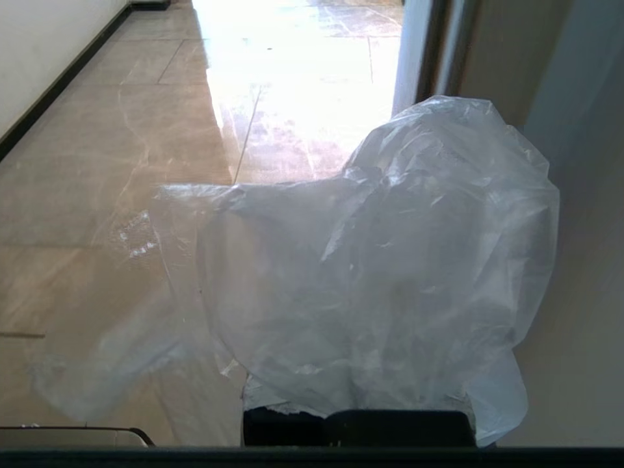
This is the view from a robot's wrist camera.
Which object lies further away from the lens, the surface at (285,114) or the surface at (558,407)?
surface at (285,114)
Which is further off, the surface at (180,91) or the surface at (602,140)?
surface at (180,91)
camera to the surface at (174,380) distance pls
I need it in cm. Roughly is fine. Leave out the unit.
78
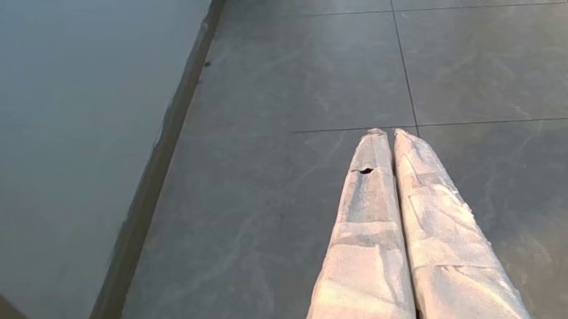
Which object lies further away from the lens, the surface at (284,211) or the surface at (338,32)?
surface at (338,32)
Which is further off, the surface at (386,2) or the surface at (423,51)?
surface at (386,2)
camera to the surface at (482,146) distance pls
I need it in cm. Roughly is fine. Leave out the unit.
107
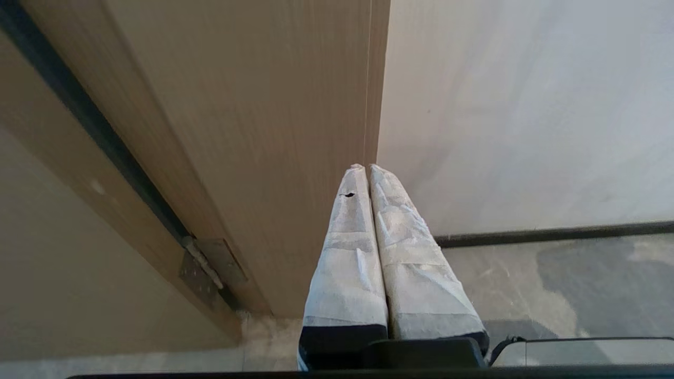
Which object lies further away from the lens, the wood-toned door at (253,131) or the surface at (475,27)?
surface at (475,27)
Which is further off, the surface at (208,317) or the surface at (267,325)?
surface at (267,325)
camera to the surface at (617,290) distance pls
I need it in cm. Roughly is fine. Leave out the unit.
77
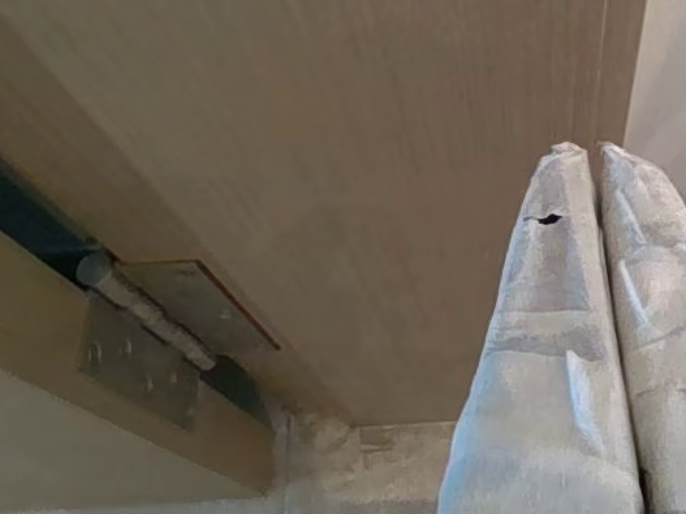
Which object lies further away from the lens, the wood-grain door at (336,64) or the metal hinge at (145,344)?
metal hinge
Which is further off, the surface at (180,309) or the surface at (402,116)?
surface at (180,309)
camera to the surface at (202,249) distance pls
I need it in cm. Roughly is fine. Leave out the unit.
45
